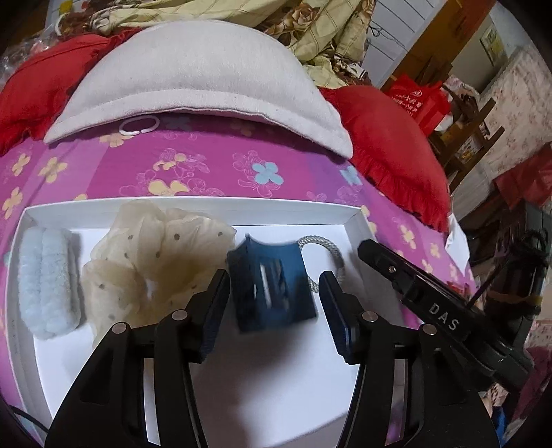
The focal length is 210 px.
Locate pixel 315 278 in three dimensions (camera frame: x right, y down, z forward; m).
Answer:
(0.040, 0.049, 0.191)

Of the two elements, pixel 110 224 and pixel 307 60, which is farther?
pixel 307 60

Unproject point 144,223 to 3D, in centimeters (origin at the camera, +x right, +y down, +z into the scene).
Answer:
(-8.4, -0.1, 12.1)

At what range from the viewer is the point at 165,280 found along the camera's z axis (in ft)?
0.380

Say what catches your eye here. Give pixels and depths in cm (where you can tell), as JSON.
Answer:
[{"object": "white pillow", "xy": [199, 79], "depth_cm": 18.0}, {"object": "pale blue fuzzy scrunchie", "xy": [47, 282]}, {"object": "white tray", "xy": [355, 220], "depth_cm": 22.5}, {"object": "cream dotted scrunchie", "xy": [155, 265], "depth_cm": 11.6}, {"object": "small white ring", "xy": [139, 125]}]

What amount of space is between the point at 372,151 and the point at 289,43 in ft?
1.995

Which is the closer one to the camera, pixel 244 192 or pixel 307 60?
pixel 244 192

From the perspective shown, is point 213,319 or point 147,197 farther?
point 147,197

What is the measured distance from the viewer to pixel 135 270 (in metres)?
0.109

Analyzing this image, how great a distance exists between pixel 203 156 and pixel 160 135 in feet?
0.208

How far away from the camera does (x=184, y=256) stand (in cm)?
12.6

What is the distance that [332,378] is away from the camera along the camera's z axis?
0.148 metres

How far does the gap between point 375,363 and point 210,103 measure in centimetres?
24.5

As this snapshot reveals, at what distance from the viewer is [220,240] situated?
146 millimetres

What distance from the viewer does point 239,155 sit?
0.238 metres

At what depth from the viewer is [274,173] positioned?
24.4 centimetres

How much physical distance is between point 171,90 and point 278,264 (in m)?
0.208

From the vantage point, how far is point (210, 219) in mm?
147
